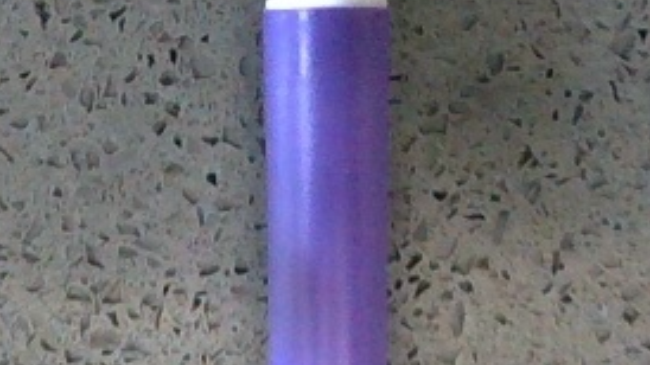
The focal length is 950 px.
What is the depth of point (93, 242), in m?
0.129
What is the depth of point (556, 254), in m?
0.130
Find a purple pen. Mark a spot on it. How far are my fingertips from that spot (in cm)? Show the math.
Where the fingertips would meet: pixel (322, 327), depth ≈ 10.2 cm
Purple pen: pixel (326, 20), depth ≈ 11.3 cm
Forward = object depth - fingertip depth = 11.3 - 10.2 = 1.1 cm
Right of the fingertips ≈ 0.1 cm
Down from the fingertips ≈ -3.4 cm
Straight-line distance = sqrt(forward^2 + right^2 + down^2) = sqrt(1.1^2 + 0.1^2 + (-3.4)^2) = 3.6 cm
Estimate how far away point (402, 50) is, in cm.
12.7
